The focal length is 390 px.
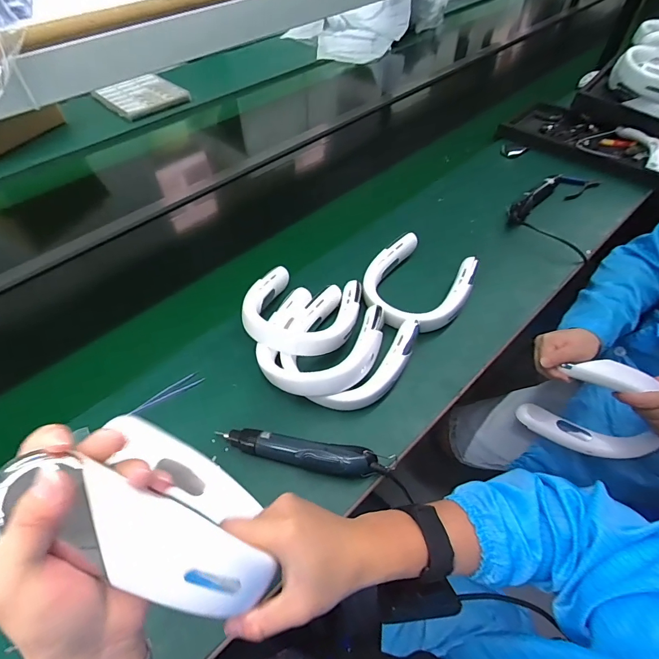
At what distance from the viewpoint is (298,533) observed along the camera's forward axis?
28.6 centimetres

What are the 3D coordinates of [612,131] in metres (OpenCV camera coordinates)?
(0.757, -0.529, 1.090)

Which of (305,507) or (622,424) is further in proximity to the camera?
(622,424)

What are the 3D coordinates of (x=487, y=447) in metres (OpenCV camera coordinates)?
(0.355, 0.267, 0.888)

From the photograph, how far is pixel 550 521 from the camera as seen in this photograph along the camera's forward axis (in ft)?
1.134

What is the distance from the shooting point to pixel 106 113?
1.347 m

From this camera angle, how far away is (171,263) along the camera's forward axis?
136.1 centimetres

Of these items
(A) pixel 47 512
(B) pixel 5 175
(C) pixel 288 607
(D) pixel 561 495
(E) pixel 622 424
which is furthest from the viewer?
(B) pixel 5 175

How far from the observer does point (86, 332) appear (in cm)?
128.0

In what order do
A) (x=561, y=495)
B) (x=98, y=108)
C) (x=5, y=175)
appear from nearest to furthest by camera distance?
1. (x=561, y=495)
2. (x=5, y=175)
3. (x=98, y=108)

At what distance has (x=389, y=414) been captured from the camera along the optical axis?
603 mm

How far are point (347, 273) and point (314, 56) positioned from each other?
1.447 meters

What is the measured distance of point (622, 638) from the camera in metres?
0.274

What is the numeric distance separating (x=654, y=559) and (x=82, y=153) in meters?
1.633

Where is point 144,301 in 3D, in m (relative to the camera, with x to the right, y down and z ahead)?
(-0.653, -0.099, 1.354)

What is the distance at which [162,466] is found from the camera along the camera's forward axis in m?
0.405

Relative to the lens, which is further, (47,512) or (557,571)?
(557,571)

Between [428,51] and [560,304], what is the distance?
1696 mm

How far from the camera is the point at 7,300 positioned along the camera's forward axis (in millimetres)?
1123

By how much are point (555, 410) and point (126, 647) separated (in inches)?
36.36

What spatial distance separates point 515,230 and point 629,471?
541 mm

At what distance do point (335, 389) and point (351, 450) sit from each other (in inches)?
3.39

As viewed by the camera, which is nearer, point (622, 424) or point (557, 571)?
point (557, 571)
